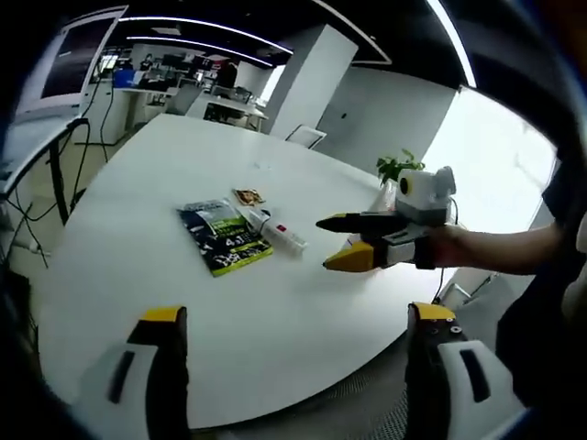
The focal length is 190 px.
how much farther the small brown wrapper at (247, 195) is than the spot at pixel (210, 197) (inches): 2.6
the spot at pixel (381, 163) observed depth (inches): 43.4
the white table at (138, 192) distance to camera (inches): 10.8
